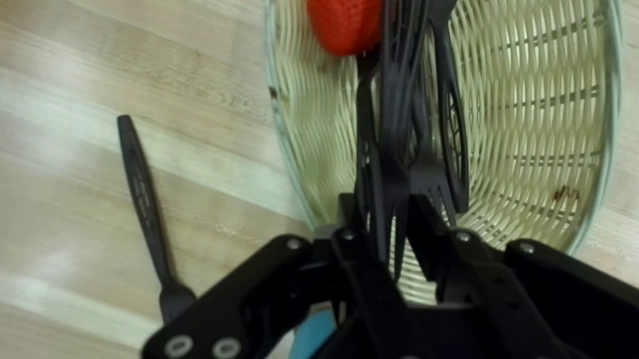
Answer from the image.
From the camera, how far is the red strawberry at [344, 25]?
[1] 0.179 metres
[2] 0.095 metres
[1]
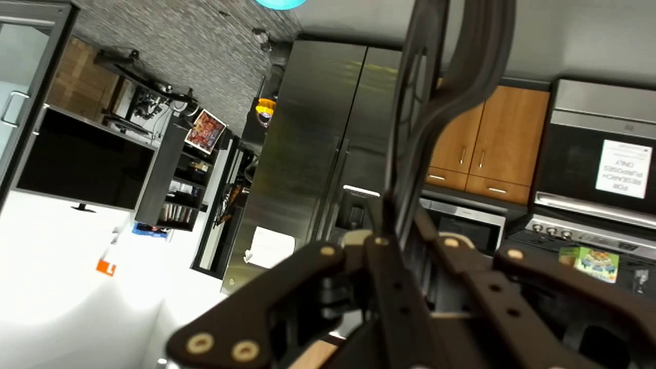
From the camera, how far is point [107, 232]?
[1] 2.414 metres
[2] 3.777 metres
[2]
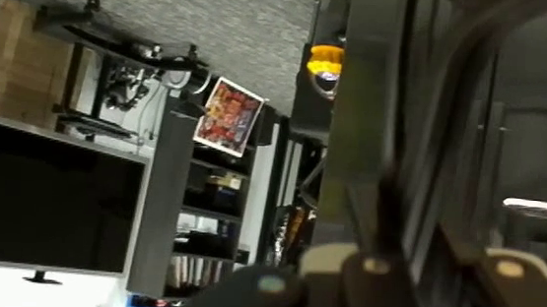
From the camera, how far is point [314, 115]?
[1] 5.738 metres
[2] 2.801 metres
[2]
